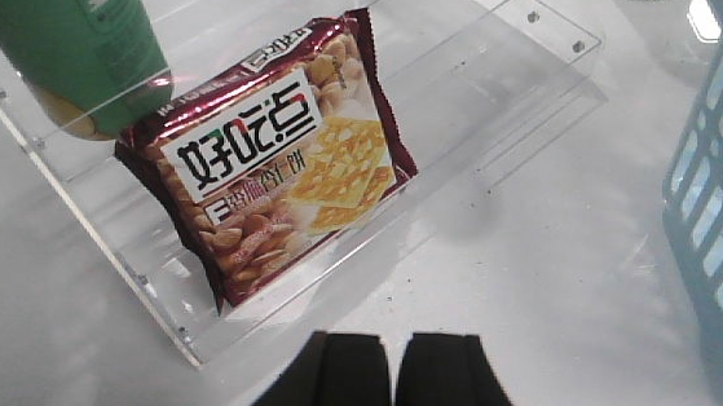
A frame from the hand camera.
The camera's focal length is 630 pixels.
If the green bottle located at (64, 13) and the maroon cracker packet located at (273, 155) swapped places, on which side of the green bottle located at (64, 13) would the maroon cracker packet located at (273, 155) then be in the image, right or left?
Left.

Suppose the image is cut in two down the middle and only the right piece is saved. Is the green bottle located at (64, 13) in the saved piece?
No.

